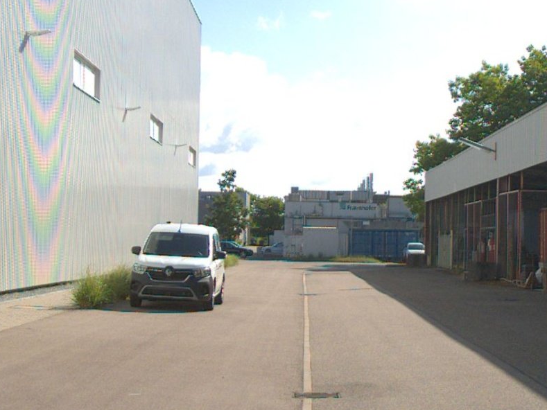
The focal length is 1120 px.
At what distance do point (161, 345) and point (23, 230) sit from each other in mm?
11610

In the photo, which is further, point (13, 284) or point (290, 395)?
point (13, 284)

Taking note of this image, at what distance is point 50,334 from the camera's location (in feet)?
56.3

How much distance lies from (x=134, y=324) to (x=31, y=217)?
8.79 m

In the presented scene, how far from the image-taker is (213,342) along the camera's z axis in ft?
56.9

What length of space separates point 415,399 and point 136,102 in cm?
3468

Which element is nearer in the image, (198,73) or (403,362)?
(403,362)

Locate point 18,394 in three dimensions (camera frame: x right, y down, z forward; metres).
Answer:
(-2.47, 1.75, 10.94)

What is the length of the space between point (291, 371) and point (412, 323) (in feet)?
24.1

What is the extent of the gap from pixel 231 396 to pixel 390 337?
7236 millimetres

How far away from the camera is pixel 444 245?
62779 mm

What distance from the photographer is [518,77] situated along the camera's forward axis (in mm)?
77025

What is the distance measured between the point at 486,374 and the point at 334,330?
7075 mm

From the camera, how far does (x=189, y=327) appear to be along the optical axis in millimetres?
19578

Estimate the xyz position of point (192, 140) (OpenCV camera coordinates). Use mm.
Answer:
(-4799, -3632, 67132)

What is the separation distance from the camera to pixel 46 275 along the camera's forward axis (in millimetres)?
29539

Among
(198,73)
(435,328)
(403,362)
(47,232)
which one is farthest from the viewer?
(198,73)

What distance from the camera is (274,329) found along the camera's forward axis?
20.2 metres

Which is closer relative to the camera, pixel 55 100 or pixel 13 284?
pixel 13 284

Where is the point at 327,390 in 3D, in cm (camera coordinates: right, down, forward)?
(60, 196, 1228)

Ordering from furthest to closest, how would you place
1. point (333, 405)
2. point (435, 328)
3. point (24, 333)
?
point (435, 328) → point (24, 333) → point (333, 405)

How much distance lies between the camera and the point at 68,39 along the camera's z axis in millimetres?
31859

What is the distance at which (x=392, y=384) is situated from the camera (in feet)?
40.7
